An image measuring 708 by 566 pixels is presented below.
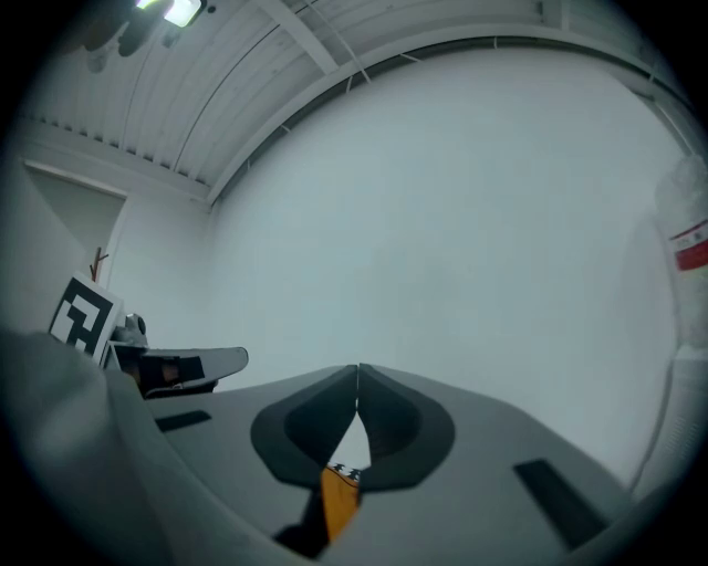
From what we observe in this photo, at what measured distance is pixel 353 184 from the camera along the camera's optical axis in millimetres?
559

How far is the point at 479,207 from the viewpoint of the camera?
354mm

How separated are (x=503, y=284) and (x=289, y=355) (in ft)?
2.329

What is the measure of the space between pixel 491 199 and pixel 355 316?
496mm

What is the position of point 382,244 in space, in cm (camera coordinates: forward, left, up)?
(47.3, -7.7, 10.6)

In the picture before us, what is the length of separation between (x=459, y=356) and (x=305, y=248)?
602 mm

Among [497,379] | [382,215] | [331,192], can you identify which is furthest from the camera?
[331,192]

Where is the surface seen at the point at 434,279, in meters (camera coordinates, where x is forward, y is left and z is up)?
(0.395, -0.196, 0.006)

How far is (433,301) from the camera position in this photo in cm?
38.9

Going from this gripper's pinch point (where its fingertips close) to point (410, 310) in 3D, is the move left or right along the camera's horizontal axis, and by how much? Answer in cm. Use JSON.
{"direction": "right", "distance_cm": 14.8}

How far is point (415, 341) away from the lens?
395 mm

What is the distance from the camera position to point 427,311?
1.286ft

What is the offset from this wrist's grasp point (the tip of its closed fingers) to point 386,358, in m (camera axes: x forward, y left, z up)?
(0.312, -0.090, -0.153)

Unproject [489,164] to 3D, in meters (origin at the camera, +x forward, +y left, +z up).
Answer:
(0.341, -0.381, 0.335)

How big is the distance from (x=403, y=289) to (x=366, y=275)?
11.4cm

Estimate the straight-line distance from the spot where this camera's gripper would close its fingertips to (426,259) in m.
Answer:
0.375

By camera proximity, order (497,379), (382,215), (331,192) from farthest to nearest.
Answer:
(331,192)
(382,215)
(497,379)

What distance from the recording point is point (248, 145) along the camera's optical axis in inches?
49.22

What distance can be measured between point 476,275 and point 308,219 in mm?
608

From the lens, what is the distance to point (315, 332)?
0.541 metres

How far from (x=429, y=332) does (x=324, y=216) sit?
52.2cm

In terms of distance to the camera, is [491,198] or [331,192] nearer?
[491,198]

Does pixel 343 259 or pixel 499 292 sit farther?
pixel 343 259

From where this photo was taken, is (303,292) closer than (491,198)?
No

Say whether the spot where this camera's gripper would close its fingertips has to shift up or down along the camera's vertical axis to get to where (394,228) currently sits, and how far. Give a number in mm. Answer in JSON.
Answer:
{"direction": "up", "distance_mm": 207}

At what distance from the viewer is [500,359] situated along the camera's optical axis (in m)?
0.294

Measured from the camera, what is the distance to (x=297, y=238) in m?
0.653
